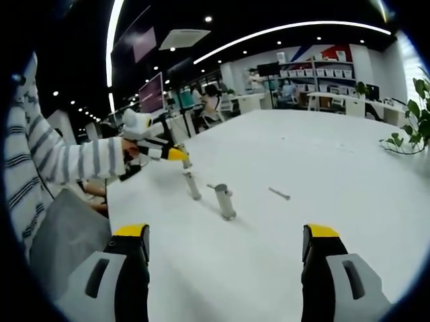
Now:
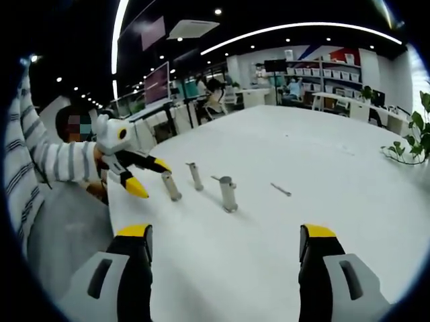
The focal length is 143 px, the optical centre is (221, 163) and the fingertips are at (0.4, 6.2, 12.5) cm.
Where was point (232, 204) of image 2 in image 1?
[230, 212]
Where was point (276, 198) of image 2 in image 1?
[274, 203]
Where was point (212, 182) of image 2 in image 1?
[208, 190]
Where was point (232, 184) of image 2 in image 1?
[228, 192]
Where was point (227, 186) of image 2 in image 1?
[223, 194]
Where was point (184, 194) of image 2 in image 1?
[182, 204]
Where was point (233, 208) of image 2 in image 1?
[231, 215]
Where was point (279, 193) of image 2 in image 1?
[278, 197]
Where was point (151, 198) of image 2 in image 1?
[149, 208]
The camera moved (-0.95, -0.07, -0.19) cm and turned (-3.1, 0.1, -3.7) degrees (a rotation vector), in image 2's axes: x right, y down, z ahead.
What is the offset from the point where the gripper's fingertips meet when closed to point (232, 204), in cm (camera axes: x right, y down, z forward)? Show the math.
In image 1: (230, 212)
Lens distortion: small
Corrected for the turn = (230, 212) rotated by (3.1, -0.1, 3.7) degrees = (227, 204)
Disparity in x = 227 - 232 = -5 px, too small to triangulate
Depth by eye ≈ 22.8 cm
Right of the camera ≈ 1.7 cm
Down from the camera ≈ 6.8 cm
From the fingertips = (right, down, depth) - fingertips = (1.7, 6.8, 22.8) - (0.4, 6.2, 12.5) = (1.3, 0.6, 10.3) cm
Between the fingers? no
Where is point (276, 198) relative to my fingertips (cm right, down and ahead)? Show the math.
In image 1: (274, 203)
Lens distortion: small
Corrected for the turn = (274, 203) rotated by (3.1, -0.1, 3.7) degrees = (271, 198)
Disparity in x = 271 - 276 = -5 px, too small to triangulate
Depth by eye ≈ 24.1 cm
Right of the camera ≈ 9.9 cm
Down from the camera ≈ 6.3 cm
From the fingertips = (right, down, depth) - fingertips = (9.9, 6.3, 24.1) - (0.4, 6.2, 12.5) = (9.5, 0.1, 11.6) cm
Between the fingers? no
